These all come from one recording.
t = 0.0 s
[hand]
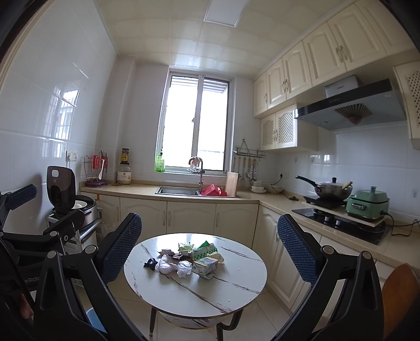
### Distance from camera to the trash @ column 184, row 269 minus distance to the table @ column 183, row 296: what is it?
Approx. 0.11 meters.

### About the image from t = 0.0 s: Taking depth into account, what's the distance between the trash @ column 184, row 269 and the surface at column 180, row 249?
Approx. 0.12 meters.

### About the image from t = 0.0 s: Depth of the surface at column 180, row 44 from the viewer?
Approx. 1.40 meters.

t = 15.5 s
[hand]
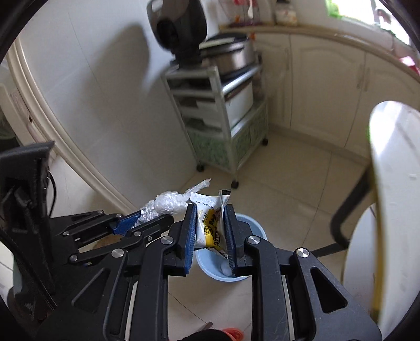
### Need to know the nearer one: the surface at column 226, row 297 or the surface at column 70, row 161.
The surface at column 70, row 161.

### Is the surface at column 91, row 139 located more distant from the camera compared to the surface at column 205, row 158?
Nope.

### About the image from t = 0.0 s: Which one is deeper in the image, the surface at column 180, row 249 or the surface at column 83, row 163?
The surface at column 83, row 163.

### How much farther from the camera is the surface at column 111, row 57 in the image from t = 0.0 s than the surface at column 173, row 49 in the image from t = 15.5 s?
0.87 meters.

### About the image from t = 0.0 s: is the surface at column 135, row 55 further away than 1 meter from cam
Yep.

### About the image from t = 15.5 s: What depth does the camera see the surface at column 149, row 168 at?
Approx. 0.81 meters.

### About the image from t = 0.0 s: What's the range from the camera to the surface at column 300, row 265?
Approx. 0.07 meters.

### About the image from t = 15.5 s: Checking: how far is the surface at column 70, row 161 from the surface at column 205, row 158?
Approx. 0.73 meters.

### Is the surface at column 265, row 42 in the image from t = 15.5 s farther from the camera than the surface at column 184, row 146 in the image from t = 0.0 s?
Nope.

